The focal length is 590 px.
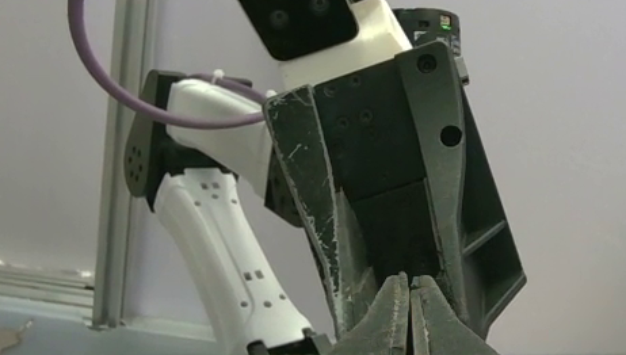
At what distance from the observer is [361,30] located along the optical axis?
0.840ft

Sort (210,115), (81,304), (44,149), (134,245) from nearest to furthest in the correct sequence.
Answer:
(210,115)
(134,245)
(81,304)
(44,149)

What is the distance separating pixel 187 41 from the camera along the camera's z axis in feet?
2.393

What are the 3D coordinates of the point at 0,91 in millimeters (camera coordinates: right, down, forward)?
(-419, -118, 880)

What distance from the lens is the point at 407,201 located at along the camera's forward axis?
228 millimetres

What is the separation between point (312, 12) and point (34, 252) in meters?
0.797

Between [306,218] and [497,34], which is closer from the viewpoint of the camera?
[306,218]

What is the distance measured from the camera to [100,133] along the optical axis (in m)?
0.847

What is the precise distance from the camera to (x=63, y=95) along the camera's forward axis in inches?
33.56

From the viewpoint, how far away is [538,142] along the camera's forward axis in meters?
0.684

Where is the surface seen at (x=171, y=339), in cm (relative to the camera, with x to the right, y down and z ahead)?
(-16.6, 19.4, 75.1)

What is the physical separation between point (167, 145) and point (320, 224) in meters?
0.368

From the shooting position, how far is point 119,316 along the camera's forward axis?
773 mm

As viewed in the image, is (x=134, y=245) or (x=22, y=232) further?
(x=22, y=232)

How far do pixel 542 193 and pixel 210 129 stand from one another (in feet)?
1.400

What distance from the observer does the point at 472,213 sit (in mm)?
223

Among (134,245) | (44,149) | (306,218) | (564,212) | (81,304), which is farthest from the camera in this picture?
(44,149)

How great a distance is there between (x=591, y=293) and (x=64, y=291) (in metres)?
0.696

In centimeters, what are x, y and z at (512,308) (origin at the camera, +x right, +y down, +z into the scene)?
(25.7, 16.9, 73.1)

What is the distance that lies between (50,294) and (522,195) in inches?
24.63

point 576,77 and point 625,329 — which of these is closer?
point 576,77

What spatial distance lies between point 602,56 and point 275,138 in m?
0.566

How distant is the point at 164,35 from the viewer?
0.733 m
